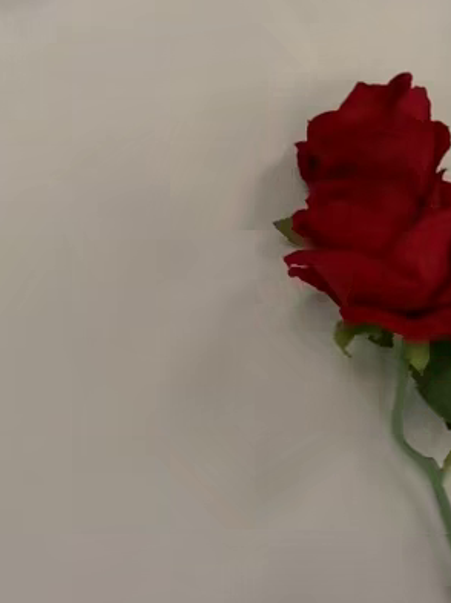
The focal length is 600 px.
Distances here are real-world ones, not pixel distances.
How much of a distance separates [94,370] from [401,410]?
0.153 metres

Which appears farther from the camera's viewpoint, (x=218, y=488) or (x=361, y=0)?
(x=361, y=0)

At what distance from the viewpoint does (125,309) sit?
0.967 ft

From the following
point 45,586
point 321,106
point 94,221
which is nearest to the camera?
point 45,586

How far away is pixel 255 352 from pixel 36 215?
0.128 metres

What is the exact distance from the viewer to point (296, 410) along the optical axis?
11.77 inches

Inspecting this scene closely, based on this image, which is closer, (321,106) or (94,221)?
(94,221)

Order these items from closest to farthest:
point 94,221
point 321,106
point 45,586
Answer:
point 45,586, point 94,221, point 321,106

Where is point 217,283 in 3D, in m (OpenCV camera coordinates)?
(-0.004, -0.010, 0.309)

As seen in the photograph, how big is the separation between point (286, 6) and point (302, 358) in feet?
0.768

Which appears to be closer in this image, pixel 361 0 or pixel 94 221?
pixel 94 221

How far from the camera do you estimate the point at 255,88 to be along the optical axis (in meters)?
0.353

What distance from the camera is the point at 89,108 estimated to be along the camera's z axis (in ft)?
1.062

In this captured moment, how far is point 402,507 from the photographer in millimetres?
297

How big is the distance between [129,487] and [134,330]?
7.0 cm

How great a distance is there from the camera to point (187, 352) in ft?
0.970

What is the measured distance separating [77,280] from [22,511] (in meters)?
0.104

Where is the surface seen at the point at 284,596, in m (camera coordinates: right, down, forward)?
(0.026, 0.127, 0.273)

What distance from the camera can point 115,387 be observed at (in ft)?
0.929

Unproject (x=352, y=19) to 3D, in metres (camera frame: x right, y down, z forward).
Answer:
(0.086, -0.192, 0.389)

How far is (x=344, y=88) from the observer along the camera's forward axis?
1.208 ft

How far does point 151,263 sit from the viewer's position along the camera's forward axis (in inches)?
11.99

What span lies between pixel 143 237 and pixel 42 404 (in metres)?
0.094
